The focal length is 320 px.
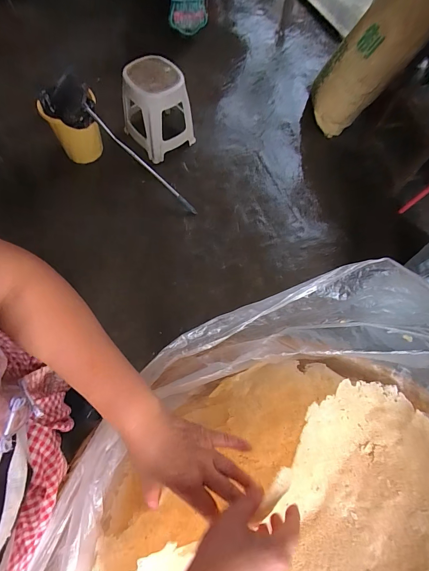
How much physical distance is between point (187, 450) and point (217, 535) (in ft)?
0.25

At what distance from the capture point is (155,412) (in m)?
0.32

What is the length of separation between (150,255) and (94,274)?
0.857 ft

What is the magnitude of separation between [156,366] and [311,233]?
1.27 metres

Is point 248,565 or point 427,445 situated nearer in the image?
point 248,565

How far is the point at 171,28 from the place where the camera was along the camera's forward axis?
1.90 m

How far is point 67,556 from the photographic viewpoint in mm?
322

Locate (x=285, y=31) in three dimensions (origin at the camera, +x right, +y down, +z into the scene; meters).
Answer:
(0.416, -1.503, 1.961)

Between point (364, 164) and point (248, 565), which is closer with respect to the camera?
point (248, 565)

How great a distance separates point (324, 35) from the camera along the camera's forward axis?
75.02 inches

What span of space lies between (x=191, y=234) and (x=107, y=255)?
39.7cm

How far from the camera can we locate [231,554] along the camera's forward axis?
0.846 feet

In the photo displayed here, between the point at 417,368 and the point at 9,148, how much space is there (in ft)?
7.00

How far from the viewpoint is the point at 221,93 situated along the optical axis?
1836 millimetres

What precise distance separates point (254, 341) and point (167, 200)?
48.91 inches

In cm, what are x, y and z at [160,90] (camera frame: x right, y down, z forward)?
(-24.0, -85.1, 141.5)

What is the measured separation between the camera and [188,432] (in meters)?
0.33

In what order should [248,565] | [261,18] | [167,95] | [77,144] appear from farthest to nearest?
[261,18] > [77,144] > [167,95] > [248,565]

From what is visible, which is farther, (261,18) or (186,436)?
(261,18)

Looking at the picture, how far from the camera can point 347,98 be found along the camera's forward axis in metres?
1.54

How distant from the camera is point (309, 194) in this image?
1622 mm

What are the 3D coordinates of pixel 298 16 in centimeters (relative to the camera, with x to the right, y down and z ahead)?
(50.4, -163.3, 201.4)

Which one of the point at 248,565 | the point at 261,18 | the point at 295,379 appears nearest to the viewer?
the point at 248,565
